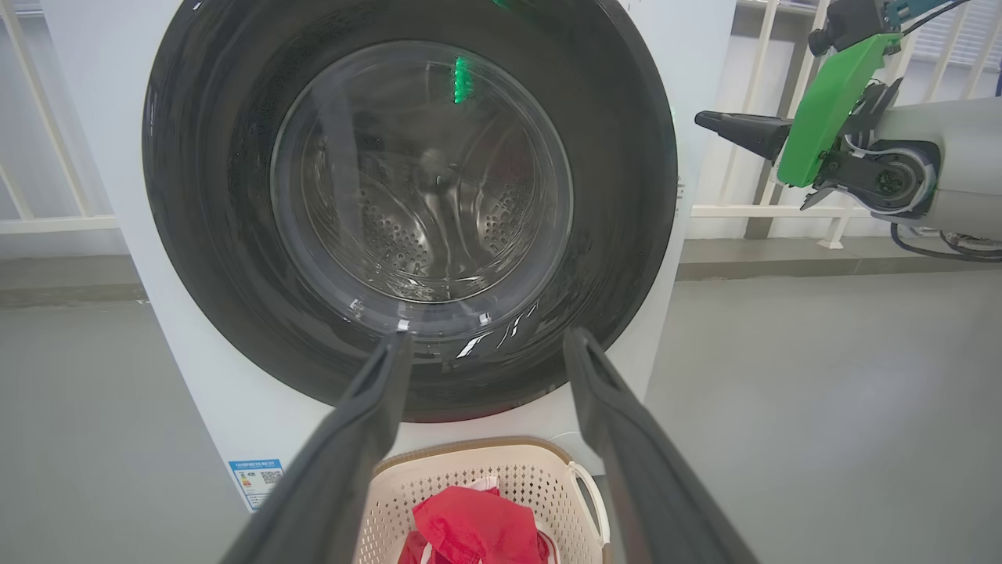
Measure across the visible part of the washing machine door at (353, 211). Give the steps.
Real span: about 45.4 cm
Opposite edges: (153, 211), (673, 211)
Apparent span = 673 - 153 = 520 px
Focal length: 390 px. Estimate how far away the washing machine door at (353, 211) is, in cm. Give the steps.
Distance = focal length * real span / apparent span = 390 * 45.4 / 520 = 34.0 cm
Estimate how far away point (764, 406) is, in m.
0.749
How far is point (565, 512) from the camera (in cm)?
48.2
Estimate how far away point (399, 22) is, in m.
0.292
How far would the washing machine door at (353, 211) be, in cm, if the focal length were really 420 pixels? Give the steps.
Distance = focal length * real span / apparent span = 420 * 45.4 / 520 = 36.7 cm
